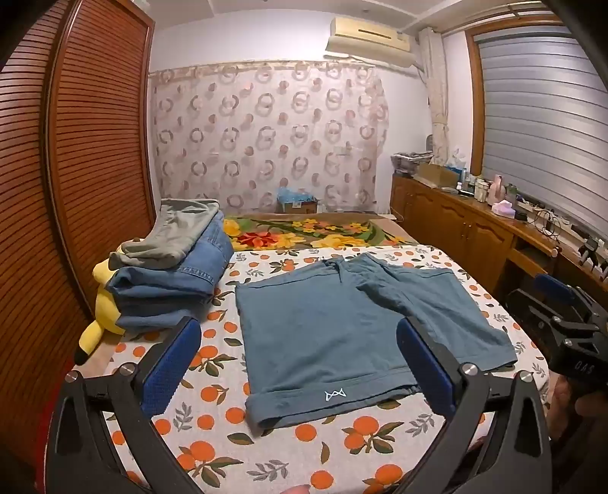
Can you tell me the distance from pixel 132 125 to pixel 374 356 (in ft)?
4.346

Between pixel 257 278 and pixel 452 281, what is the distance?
0.389 m

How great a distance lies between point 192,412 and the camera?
19.2cm

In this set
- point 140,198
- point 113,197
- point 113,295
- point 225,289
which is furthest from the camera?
point 140,198

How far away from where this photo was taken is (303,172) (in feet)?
6.597

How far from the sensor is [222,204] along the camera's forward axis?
205.7 centimetres

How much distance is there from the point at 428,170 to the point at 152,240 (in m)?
1.997

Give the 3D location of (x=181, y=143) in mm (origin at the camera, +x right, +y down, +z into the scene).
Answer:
(-1030, -1000, 1730)

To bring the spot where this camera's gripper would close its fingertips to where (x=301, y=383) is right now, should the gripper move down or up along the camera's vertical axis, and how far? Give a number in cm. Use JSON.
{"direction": "down", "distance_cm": 10.6}

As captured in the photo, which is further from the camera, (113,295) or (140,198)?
(140,198)

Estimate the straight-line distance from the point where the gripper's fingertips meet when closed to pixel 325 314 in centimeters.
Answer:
21.8

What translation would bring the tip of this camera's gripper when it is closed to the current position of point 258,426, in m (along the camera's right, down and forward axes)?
(-0.038, 0.136, 0.057)

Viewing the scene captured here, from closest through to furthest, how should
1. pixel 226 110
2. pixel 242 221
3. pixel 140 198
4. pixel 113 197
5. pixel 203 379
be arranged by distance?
pixel 203 379
pixel 113 197
pixel 140 198
pixel 242 221
pixel 226 110

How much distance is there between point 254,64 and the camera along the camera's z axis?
148.7 cm

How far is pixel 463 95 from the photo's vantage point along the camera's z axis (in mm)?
1279

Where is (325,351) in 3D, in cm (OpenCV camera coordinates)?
(3.6, 12.0, 27.6)

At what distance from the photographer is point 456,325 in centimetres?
29.4

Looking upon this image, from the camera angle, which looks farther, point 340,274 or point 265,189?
point 265,189

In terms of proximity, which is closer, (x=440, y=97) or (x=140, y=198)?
(x=140, y=198)

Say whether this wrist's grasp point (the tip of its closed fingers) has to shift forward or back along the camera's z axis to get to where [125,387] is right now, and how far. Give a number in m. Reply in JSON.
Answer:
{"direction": "back", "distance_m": 0.080}

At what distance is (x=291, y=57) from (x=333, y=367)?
7.311 ft

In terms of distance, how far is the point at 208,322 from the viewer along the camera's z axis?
322 millimetres

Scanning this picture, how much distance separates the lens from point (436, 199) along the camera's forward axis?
154.5cm

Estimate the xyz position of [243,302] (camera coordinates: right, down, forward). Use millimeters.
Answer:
(-84, 74, 361)

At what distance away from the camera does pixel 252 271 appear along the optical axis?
1.484 feet

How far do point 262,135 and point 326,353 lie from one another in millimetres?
1946

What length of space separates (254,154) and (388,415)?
2041 millimetres
